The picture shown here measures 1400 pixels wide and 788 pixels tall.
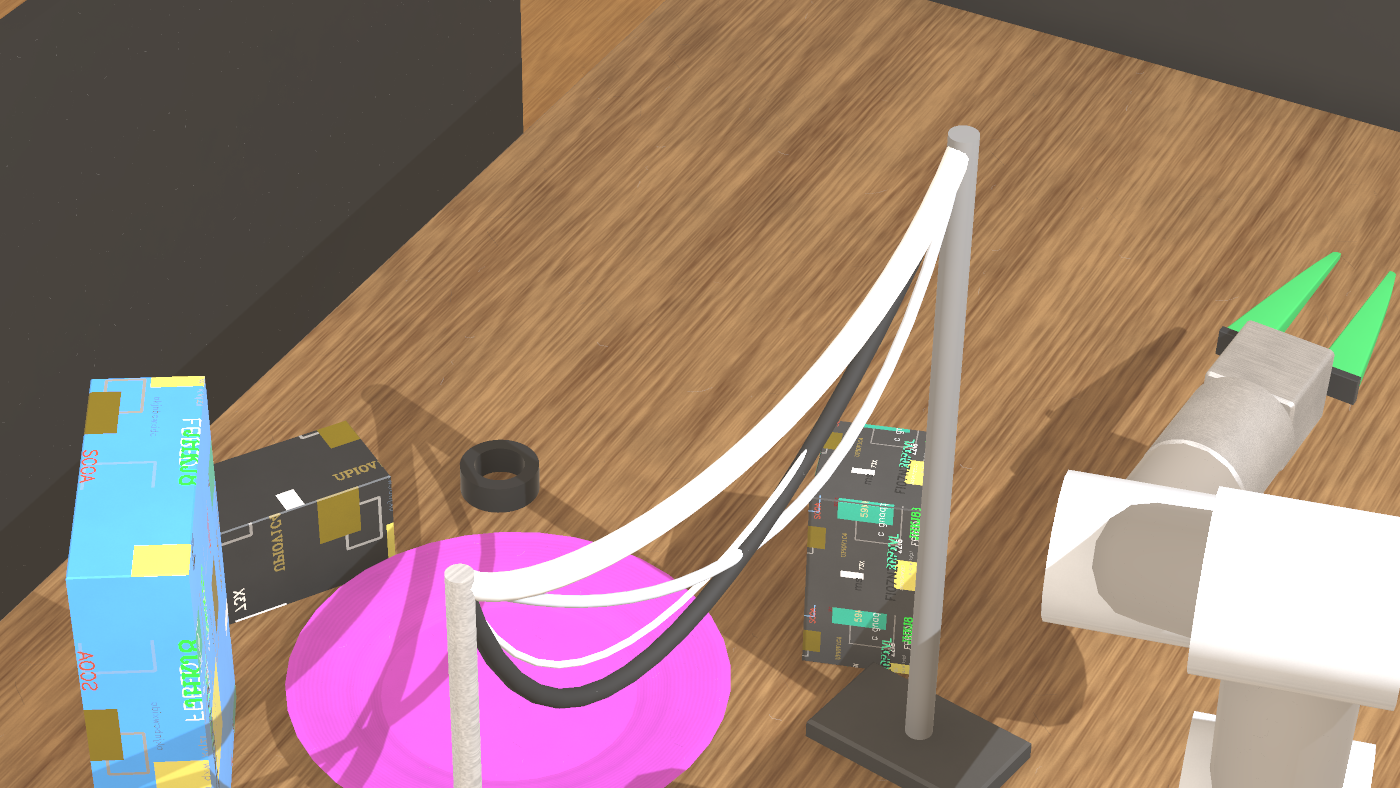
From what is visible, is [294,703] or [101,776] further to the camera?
[294,703]

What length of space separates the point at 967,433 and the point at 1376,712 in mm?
344

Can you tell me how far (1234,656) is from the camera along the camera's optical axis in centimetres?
142.6

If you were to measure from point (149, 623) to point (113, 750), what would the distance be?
9.1 centimetres

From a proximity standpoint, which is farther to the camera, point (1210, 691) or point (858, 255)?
point (858, 255)

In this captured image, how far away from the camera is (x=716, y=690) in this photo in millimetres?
1905

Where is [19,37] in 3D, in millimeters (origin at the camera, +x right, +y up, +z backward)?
(-451, 236, -2161)

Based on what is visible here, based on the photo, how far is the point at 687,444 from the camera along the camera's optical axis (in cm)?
211.4

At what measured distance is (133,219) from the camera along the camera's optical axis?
2.35 m

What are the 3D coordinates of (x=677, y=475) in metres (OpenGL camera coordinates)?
(-0.014, -0.052, -2.088)

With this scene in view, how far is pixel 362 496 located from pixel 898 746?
360 millimetres

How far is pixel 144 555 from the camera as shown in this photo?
1.65 m

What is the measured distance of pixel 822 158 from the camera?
238.2cm

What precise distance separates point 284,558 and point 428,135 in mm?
820

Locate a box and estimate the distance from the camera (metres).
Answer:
(865, 550), 1.889 metres

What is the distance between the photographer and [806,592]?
191.7 centimetres

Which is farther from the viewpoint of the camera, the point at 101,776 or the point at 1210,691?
the point at 1210,691

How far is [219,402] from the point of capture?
8.341ft
